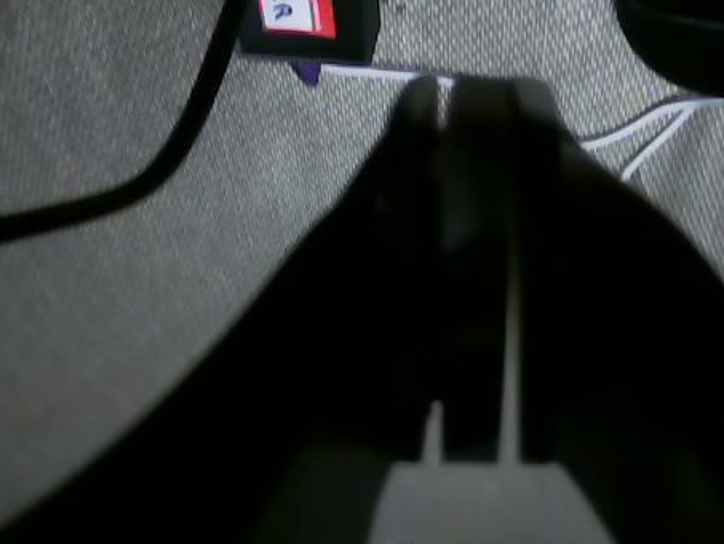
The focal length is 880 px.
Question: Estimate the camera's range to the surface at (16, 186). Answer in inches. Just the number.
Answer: 28.1

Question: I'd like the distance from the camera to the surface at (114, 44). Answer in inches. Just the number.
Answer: 23.9

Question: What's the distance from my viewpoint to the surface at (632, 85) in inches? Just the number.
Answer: 23.1

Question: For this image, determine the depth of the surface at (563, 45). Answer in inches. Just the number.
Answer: 22.5

